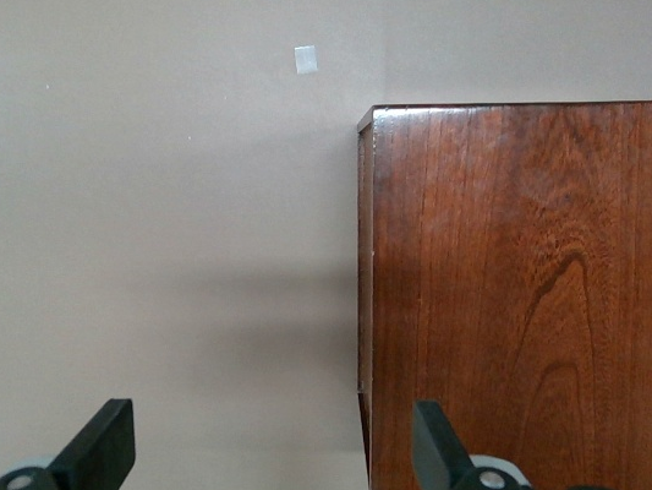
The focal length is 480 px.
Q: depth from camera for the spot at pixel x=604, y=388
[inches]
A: 15.5 in.
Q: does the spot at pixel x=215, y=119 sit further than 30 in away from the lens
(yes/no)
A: No.
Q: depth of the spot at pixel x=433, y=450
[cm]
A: 12.4 cm.
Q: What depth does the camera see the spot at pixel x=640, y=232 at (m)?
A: 0.371 m.
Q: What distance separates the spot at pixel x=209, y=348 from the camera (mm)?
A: 611 mm.
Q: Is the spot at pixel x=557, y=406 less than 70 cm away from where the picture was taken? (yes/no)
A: Yes.
